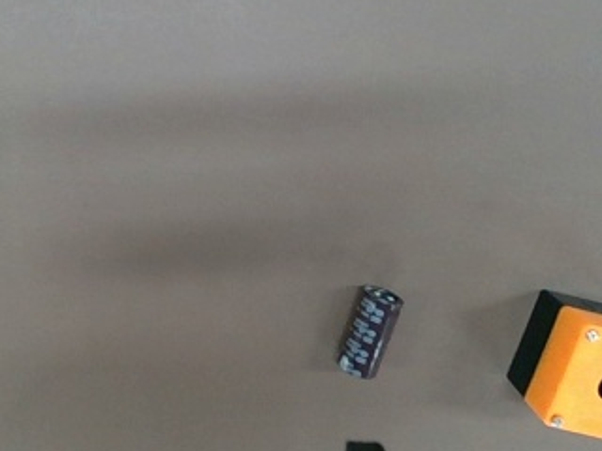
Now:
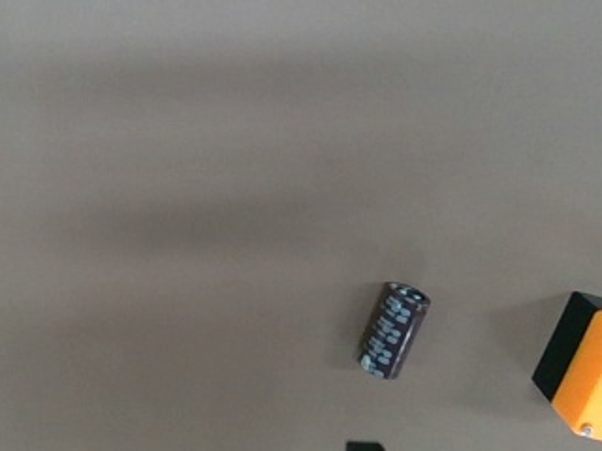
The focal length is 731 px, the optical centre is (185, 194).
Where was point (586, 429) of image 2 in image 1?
[556, 420]
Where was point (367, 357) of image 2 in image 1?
[345, 358]
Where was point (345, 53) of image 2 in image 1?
[311, 69]
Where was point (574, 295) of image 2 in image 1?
[542, 294]
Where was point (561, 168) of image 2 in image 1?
[521, 171]
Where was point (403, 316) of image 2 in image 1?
[377, 317]
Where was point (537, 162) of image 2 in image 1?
[498, 166]
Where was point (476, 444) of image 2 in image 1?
[456, 441]
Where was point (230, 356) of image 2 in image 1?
[215, 361]
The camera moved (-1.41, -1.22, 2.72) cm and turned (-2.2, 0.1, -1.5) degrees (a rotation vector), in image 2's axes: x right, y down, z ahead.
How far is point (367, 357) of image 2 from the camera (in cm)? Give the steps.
In image 1: (345, 358)
Lens distortion: small
Without the rotation = (345, 358) rotated by (2.2, -0.1, 1.5) degrees = (338, 333)
Disparity in x = 338 - 367 = -29 px
Pixels from centre = 338 - 185 = 153 px
Depth = (focal length · move right - pixels from centre · move ahead) / disparity = (731 · (-1.41) - 153 · 2.72) / (-29) = (-1030.71 - 416.16) / (-29) = -1446.87 / (-29) = 49.9 cm
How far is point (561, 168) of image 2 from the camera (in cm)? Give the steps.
In image 1: (521, 171)
Lens distortion: small
Without the rotation = (521, 171) rotated by (2.2, -0.1, 1.5) degrees = (521, 152)
Disparity in x = 521 - 561 = -40 px
Pixels from centre = 521 - 185 = 336 px
Depth = (focal length · move right - pixels from centre · move ahead) / disparity = (731 · (-1.41) - 336 · 2.72) / (-40) = (-1030.71 - 913.92) / (-40) = -1944.63 / (-40) = 48.6 cm
